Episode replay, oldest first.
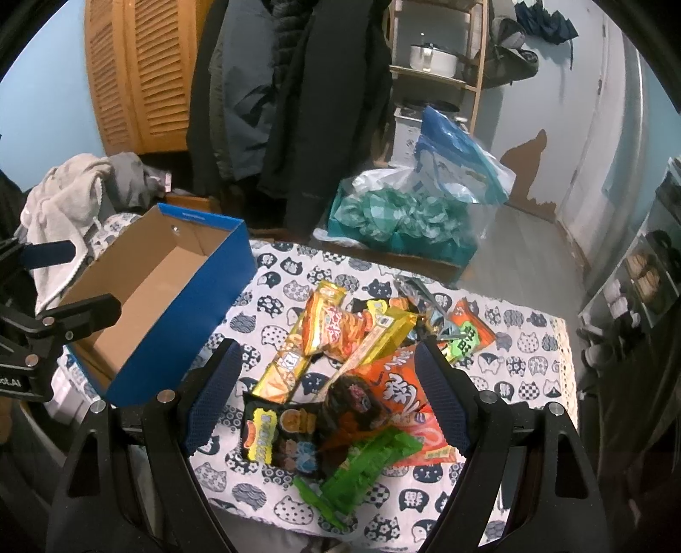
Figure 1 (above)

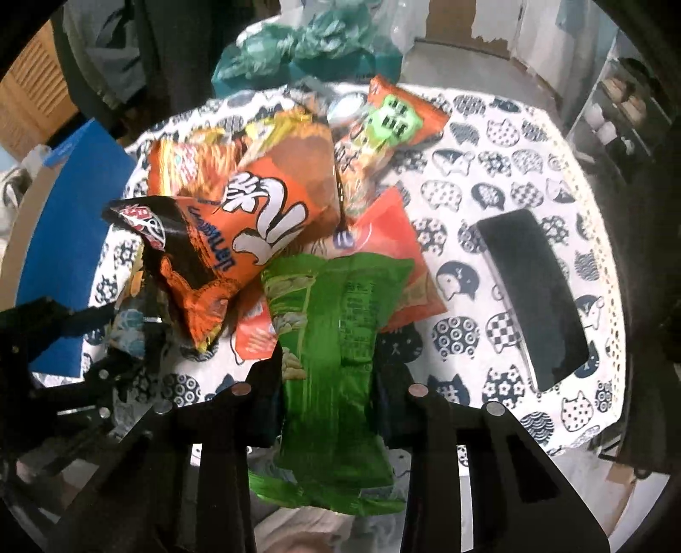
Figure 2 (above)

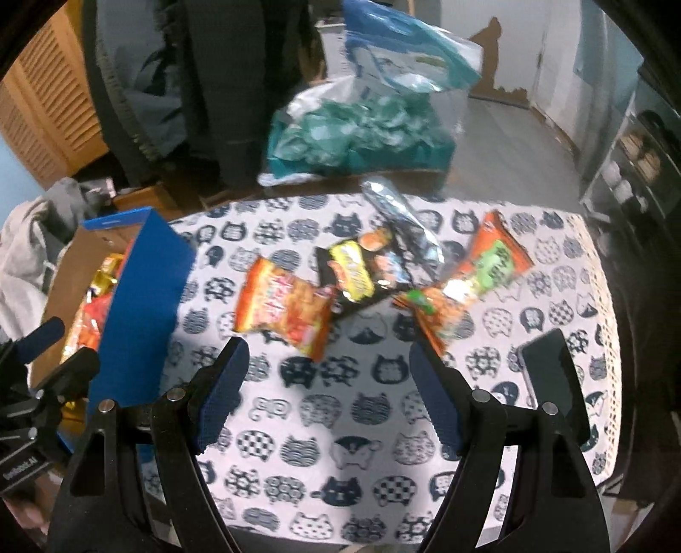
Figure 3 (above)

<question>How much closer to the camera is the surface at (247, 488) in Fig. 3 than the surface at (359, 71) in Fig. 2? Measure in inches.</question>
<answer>6.4 inches</answer>
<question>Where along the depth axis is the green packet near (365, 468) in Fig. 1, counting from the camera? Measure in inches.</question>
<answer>7.8 inches</answer>
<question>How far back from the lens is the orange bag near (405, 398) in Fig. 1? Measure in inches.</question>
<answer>8.4 inches</answer>
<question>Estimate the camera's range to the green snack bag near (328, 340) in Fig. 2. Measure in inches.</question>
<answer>3.7 inches</answer>
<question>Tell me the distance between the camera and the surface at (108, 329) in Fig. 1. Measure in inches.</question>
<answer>13.6 inches</answer>
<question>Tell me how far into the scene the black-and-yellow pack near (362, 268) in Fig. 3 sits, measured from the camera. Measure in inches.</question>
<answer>11.0 inches</answer>
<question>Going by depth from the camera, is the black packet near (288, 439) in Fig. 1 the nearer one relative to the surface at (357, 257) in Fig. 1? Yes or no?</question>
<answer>yes</answer>
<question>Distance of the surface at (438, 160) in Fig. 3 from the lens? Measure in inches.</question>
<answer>16.8 inches</answer>
